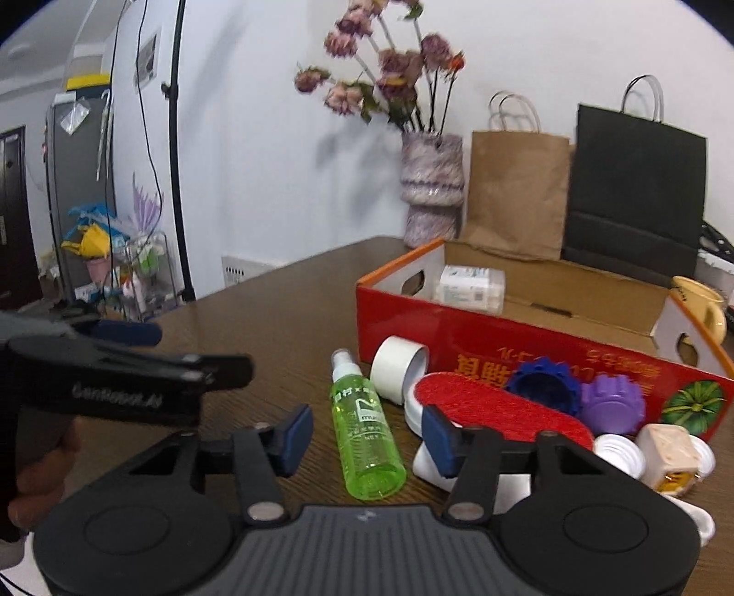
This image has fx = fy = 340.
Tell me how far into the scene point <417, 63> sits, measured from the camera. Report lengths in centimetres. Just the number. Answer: 44.1
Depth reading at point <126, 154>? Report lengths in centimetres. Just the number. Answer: 157.4
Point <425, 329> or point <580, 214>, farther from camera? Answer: point <580, 214>
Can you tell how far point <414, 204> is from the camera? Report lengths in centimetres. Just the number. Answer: 62.6
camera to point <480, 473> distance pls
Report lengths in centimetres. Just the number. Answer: 7.0
